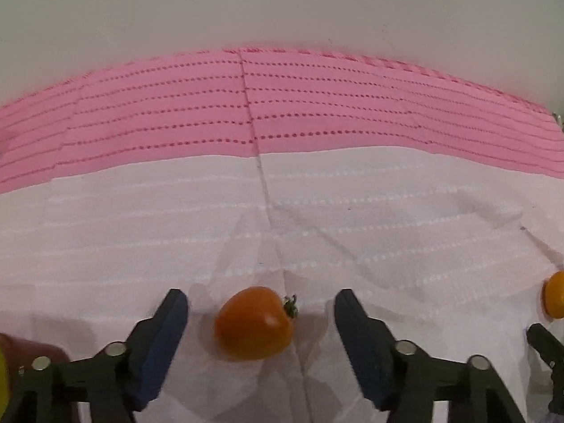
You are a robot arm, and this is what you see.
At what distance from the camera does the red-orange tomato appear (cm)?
9.9

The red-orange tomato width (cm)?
3.1

